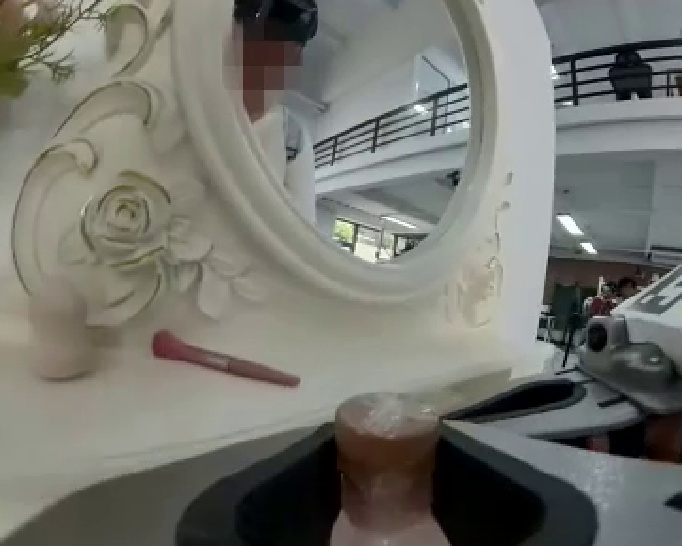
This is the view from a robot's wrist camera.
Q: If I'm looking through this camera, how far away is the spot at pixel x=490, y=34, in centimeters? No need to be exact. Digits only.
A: 43
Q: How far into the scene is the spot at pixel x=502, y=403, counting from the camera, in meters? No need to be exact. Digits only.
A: 0.12
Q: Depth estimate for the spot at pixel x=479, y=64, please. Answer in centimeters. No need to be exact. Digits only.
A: 46
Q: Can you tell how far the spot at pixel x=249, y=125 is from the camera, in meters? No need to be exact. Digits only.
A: 0.23
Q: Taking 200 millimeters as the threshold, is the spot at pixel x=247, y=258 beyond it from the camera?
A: yes
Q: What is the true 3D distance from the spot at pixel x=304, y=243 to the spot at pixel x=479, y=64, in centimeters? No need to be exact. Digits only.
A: 53
